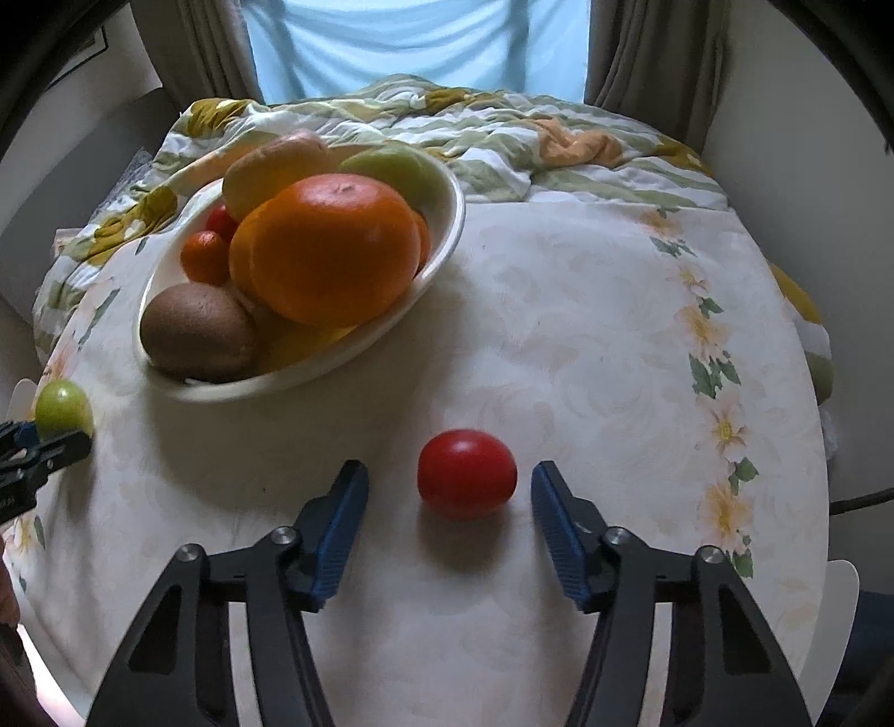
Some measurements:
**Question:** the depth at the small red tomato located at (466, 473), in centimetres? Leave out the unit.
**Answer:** 10.2

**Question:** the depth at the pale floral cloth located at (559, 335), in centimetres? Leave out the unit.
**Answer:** 15.1

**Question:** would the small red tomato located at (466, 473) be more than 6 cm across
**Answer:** No

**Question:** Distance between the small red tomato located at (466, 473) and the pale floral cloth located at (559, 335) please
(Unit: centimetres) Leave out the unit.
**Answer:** 8.3

